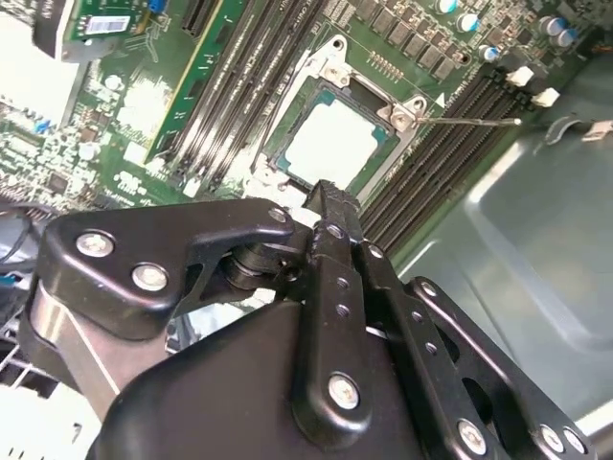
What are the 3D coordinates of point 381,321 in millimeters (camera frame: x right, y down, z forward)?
(20, 24, 97)

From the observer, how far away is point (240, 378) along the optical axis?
0.205 ft

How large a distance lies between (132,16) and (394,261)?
0.207 m

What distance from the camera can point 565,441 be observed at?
8.3cm

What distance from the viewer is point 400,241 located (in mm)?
258

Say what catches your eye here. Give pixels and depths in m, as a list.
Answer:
- thin locking lever (468, 123): 0.205 m
- cpu (331, 144): 0.219 m

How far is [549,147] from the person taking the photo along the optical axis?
20.7cm

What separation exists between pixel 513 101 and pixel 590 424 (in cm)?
16.3

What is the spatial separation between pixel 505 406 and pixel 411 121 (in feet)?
0.535

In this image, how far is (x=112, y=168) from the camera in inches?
9.18

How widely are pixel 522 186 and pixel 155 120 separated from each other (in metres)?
0.211

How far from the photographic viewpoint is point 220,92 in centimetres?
20.8

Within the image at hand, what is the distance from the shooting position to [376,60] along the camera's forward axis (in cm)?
20.3

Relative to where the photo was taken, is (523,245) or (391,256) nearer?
(523,245)

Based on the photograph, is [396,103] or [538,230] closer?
[538,230]

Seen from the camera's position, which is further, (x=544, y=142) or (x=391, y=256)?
(x=391, y=256)

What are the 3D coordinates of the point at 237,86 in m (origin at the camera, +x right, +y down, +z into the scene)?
(-0.037, -0.077, 0.207)

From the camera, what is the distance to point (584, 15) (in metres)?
0.193
